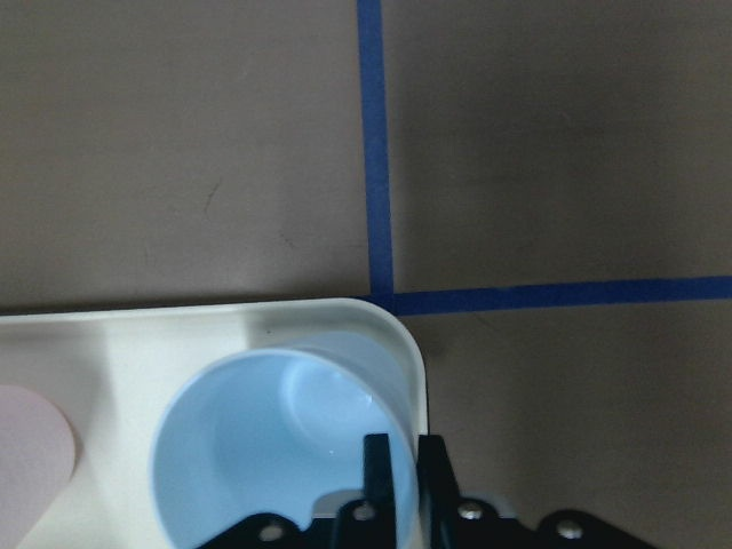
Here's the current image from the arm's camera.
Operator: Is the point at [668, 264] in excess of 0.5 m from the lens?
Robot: no
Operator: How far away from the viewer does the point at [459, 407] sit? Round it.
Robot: Looks like 0.23 m.
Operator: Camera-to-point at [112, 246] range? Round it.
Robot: Somewhere near 0.23 m.
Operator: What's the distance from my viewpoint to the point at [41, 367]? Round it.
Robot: It's about 0.23 m away.
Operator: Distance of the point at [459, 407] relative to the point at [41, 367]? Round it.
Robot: Just about 0.18 m.
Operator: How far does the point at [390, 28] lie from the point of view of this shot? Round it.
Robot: 0.22 m.
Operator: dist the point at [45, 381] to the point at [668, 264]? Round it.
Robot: Looks like 0.27 m.
